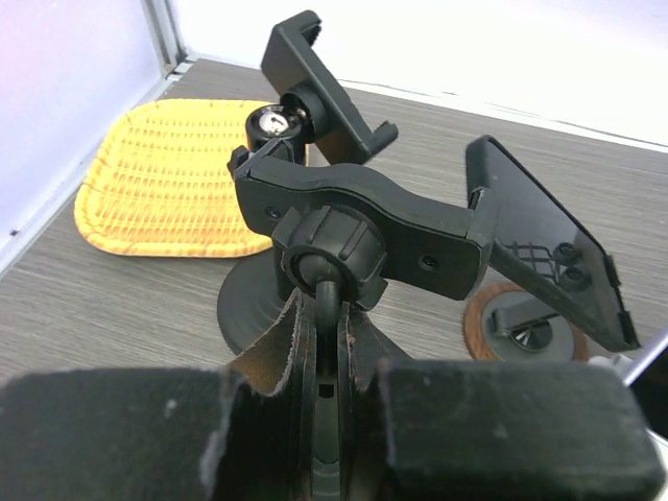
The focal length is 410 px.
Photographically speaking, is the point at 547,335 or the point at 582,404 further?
the point at 547,335

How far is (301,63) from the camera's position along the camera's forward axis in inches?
7.06

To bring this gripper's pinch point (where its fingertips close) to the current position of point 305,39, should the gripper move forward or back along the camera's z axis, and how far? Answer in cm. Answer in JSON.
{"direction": "forward", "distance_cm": 3.5}

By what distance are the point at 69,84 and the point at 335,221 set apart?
17.77 inches

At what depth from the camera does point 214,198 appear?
0.378 metres

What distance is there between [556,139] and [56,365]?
523 mm

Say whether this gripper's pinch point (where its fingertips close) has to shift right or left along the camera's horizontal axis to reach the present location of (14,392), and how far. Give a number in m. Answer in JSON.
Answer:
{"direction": "left", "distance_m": 0.023}

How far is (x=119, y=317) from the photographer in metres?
0.314

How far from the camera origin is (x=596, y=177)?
424 millimetres

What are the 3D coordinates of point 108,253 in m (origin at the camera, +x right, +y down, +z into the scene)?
(-0.194, 0.000, 0.347)

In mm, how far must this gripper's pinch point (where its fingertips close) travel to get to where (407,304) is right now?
193

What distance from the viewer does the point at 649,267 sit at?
36.0 cm

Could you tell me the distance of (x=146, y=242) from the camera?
0.326 meters

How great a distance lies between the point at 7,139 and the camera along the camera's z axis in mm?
375

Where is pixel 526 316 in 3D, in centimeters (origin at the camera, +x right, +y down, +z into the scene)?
(13.4, 4.5, 28.5)

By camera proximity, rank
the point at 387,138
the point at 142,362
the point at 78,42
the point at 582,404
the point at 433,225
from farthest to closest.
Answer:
the point at 78,42, the point at 142,362, the point at 387,138, the point at 433,225, the point at 582,404

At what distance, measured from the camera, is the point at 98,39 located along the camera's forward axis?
1.457ft

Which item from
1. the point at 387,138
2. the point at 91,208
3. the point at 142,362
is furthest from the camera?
the point at 91,208

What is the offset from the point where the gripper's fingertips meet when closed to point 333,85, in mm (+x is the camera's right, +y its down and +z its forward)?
(3, -93, 34)

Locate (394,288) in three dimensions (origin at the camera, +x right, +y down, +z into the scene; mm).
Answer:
(49, 30, 339)

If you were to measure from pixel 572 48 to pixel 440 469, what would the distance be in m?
0.530

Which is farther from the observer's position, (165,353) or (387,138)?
(165,353)

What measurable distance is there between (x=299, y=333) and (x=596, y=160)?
0.463m

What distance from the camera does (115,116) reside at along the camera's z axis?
1.619ft

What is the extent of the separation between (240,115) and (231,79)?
10.2cm

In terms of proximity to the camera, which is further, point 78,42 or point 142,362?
point 78,42

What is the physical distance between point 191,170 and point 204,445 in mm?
402
